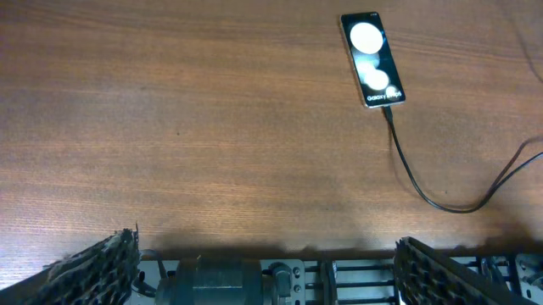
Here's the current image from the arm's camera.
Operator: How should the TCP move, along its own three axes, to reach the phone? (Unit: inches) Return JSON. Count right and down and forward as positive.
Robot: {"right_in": 6.4, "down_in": -0.1, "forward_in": 15.1}
